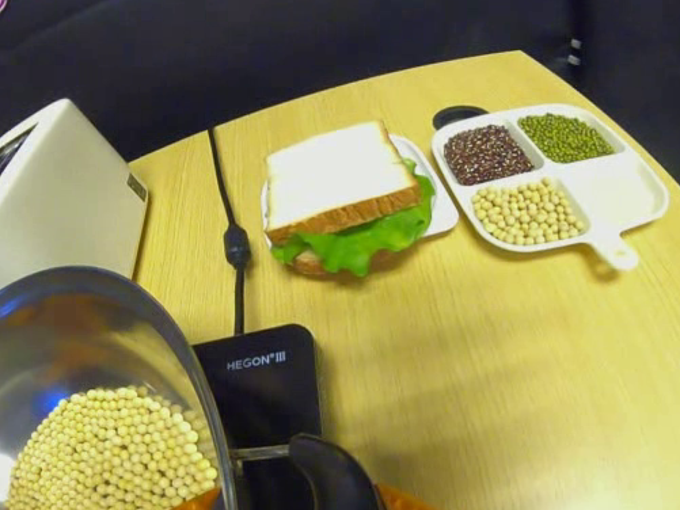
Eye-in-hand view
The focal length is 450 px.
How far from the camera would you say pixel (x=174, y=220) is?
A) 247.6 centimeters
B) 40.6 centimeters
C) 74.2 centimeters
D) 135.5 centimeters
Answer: B
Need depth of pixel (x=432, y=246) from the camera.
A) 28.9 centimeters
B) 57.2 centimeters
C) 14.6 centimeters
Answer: A
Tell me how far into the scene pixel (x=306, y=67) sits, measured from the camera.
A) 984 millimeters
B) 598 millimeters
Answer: B
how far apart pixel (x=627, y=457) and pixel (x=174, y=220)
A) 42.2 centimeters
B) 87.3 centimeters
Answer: A
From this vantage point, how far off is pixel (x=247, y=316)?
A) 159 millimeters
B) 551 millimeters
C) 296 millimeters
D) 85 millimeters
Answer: C
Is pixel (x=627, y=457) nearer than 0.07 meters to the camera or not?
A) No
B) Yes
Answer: A
